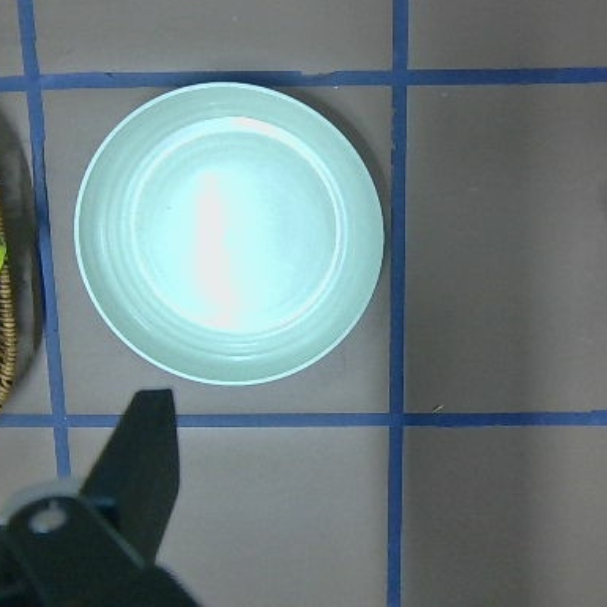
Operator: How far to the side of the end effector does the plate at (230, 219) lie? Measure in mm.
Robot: 94 mm to the left, more or less.
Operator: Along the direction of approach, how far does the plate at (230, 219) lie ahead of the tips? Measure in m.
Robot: 0.33 m along the approach axis.
